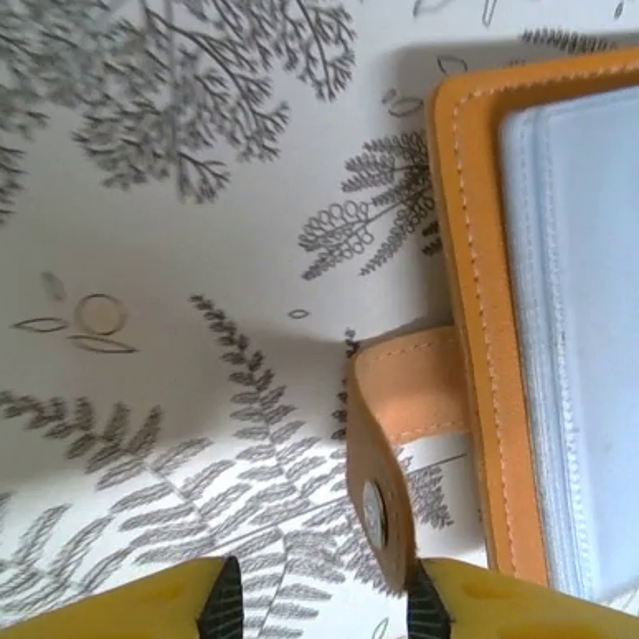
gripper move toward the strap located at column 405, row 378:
1.5 cm right, 1.5 cm up, 3.7 cm forward
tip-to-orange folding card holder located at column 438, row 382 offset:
2.2 cm right, 1.3 cm up, 3.8 cm forward
